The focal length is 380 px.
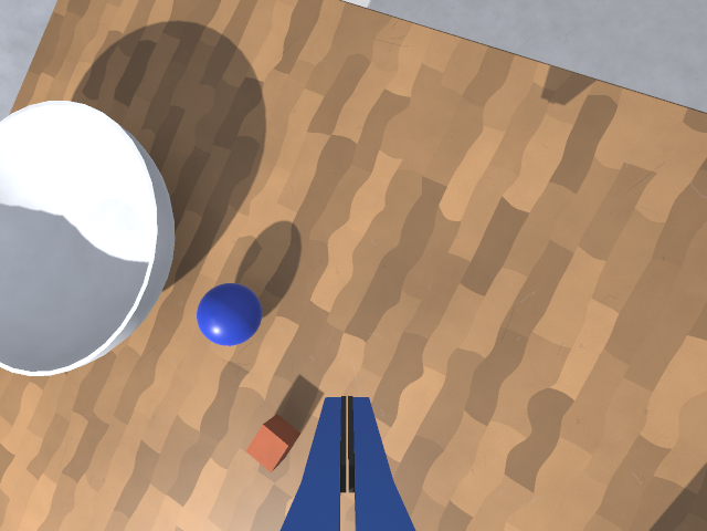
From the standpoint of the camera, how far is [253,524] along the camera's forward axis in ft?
0.898

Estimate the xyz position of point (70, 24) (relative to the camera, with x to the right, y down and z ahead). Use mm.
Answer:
(-253, -214, 343)

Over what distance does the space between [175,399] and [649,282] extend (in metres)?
0.331

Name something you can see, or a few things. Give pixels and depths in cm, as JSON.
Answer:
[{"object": "bowl", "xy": [76, 237], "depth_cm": 32.2}, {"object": "block", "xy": [273, 443], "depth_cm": 25.1}, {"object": "ball", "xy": [229, 314], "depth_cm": 24.4}]

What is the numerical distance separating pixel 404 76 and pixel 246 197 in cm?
14.3

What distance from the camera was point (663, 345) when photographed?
0.222 m

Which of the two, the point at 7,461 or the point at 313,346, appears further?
the point at 7,461

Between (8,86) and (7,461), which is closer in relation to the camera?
(7,461)

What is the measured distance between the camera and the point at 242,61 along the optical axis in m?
0.299

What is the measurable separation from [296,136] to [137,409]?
24.5 cm

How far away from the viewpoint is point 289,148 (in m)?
0.285

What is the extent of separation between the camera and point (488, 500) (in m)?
0.239

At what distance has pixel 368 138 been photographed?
27.1 centimetres

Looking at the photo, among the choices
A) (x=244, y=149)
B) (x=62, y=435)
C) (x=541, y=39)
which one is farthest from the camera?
(x=541, y=39)

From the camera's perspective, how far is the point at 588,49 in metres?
1.085

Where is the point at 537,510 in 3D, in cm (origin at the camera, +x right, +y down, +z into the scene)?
(11.1, 14.8, 23.2)

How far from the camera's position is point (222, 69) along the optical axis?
303 millimetres

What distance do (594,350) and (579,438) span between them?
0.053 m
